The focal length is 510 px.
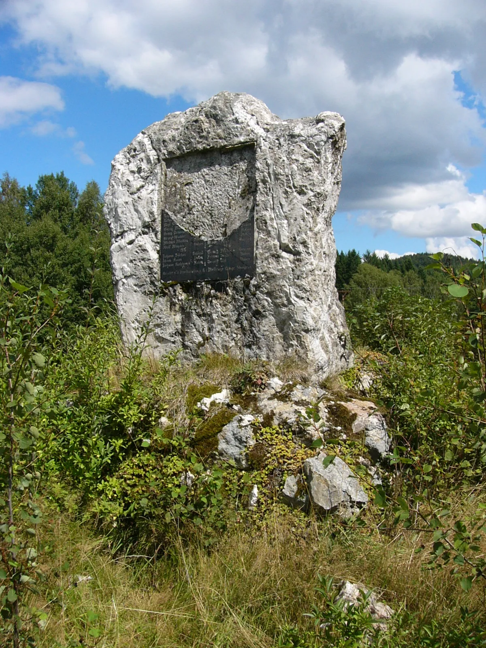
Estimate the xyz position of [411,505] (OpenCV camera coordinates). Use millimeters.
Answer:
(1255, 1352, 3770)

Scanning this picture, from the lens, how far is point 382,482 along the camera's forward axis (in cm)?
390

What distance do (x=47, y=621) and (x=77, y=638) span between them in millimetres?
244

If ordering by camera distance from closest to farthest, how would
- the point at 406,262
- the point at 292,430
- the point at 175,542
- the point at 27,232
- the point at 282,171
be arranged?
the point at 175,542 < the point at 292,430 < the point at 282,171 < the point at 27,232 < the point at 406,262

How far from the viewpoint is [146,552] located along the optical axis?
11.4 feet

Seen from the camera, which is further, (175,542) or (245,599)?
(175,542)

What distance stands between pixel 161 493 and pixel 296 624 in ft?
4.30

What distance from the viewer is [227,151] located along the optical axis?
5.44 m

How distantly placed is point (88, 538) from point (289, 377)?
2164 mm

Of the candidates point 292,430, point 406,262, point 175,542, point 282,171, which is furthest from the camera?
point 406,262

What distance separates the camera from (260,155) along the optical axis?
5152 mm

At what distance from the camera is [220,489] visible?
369 centimetres

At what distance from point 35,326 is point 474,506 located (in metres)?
3.09

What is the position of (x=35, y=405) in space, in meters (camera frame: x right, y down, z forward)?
(-1.00, 0.39, 2.43)

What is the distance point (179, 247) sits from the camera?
5.52 meters

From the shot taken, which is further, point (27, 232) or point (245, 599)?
point (27, 232)

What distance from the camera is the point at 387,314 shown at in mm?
5742

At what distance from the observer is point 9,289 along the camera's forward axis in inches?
197

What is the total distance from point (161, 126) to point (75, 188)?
76.3 ft

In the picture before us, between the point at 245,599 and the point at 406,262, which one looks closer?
the point at 245,599

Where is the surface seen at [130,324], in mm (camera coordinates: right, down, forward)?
(-1264, 2, 5664)

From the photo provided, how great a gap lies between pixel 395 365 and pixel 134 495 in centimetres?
258

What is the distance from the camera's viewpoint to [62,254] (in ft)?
54.7
